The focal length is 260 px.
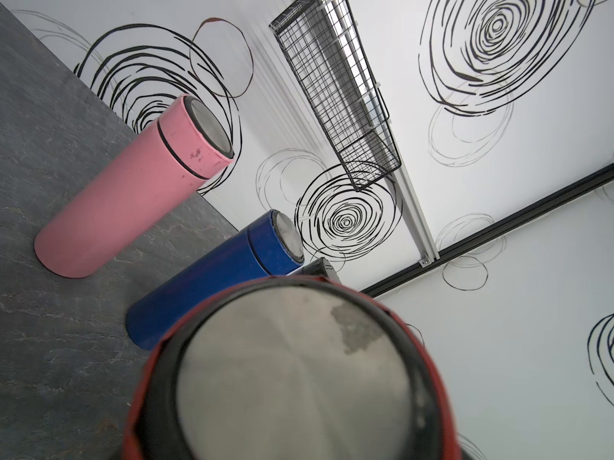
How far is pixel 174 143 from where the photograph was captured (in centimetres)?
20.2

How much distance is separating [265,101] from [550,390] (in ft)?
2.81

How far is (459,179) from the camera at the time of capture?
0.73 meters

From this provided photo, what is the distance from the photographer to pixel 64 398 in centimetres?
21.3

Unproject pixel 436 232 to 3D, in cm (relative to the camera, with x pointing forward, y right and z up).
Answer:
(84.3, 40.5, -0.9)

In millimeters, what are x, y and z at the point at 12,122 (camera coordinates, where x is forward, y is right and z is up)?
(284, -350, 119)

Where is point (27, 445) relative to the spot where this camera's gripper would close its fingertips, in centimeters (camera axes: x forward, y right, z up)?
(8.8, -21.0, -10.4)

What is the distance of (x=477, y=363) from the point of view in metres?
0.69

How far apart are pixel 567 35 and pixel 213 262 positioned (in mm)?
807

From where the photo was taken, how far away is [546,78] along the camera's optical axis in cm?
61.0

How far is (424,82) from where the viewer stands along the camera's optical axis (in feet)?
1.85

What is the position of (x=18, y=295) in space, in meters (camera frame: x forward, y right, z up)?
(0.218, -0.265, -0.056)

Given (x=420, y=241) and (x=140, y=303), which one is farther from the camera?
(x=420, y=241)

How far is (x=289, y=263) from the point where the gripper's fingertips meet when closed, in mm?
157

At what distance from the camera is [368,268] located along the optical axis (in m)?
0.90

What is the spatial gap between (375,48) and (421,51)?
0.10m

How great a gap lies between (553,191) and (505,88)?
0.41m

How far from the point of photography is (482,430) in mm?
609

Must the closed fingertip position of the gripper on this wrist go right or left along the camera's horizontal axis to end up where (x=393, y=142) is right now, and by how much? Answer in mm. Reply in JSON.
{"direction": "right", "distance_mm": 197}

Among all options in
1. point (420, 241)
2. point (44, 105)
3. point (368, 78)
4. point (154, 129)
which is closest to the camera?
point (154, 129)

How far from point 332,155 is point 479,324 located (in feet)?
1.95

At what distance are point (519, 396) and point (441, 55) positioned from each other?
72.3cm

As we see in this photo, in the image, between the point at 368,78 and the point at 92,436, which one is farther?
the point at 368,78

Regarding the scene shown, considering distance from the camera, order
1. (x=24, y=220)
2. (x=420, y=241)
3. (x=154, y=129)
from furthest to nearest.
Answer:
(x=420, y=241)
(x=24, y=220)
(x=154, y=129)

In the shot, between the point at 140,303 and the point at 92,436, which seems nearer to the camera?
the point at 92,436

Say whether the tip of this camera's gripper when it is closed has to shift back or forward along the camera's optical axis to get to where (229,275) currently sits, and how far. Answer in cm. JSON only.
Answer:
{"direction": "forward", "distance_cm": 16.0}

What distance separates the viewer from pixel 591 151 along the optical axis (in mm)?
754
